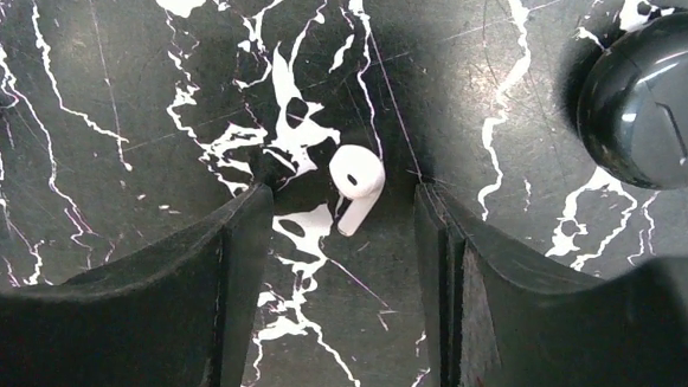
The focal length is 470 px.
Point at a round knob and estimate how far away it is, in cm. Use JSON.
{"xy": [664, 100], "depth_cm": 11.6}
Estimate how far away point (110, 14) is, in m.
0.126
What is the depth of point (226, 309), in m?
0.095
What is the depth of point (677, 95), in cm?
11.5
